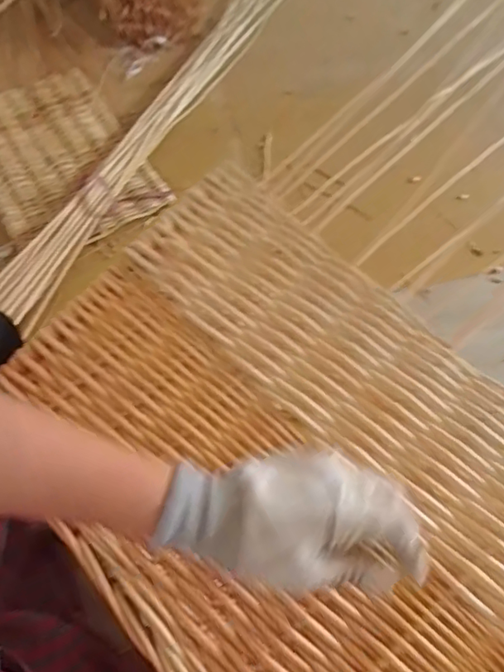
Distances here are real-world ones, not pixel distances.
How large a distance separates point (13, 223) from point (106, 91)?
0.43 meters

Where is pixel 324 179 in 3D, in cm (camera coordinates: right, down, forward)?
(10.3, -22.4, 78.2)

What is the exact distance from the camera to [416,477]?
474 mm

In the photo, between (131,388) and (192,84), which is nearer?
(131,388)

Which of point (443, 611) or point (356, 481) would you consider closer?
point (356, 481)

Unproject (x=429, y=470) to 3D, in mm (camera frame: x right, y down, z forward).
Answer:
(149, 113, 474)

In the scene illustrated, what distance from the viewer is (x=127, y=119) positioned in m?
1.22

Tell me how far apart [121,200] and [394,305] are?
736 mm

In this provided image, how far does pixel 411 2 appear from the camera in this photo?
4.969ft

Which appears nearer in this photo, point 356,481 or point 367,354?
point 356,481

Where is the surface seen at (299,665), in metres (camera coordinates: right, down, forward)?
(0.037, 0.262, 0.446)

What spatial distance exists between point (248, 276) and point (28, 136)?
34.34 inches

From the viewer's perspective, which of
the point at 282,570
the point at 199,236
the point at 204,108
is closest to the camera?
the point at 282,570

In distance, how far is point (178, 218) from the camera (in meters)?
0.58

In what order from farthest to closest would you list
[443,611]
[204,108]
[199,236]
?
[204,108], [199,236], [443,611]

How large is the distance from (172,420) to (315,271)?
20.1 cm

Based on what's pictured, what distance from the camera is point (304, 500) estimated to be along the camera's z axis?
0.35m

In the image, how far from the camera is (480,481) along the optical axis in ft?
1.52

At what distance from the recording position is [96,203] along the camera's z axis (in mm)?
1072

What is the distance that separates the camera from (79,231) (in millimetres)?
1048

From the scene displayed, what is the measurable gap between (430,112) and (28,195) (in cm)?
77.6

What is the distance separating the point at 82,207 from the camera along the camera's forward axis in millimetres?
1062

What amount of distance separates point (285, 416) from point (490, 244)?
3.142 ft
